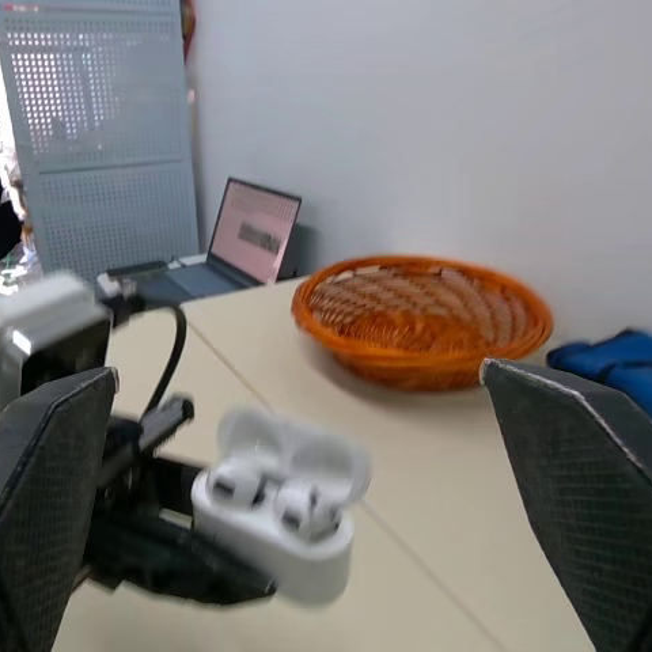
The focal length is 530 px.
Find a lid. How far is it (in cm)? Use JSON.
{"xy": [294, 448], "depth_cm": 16.6}
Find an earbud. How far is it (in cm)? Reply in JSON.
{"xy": [303, 510], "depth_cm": 15.7}
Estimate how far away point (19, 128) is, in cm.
137.7
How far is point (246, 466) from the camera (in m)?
0.17
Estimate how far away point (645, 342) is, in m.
0.53
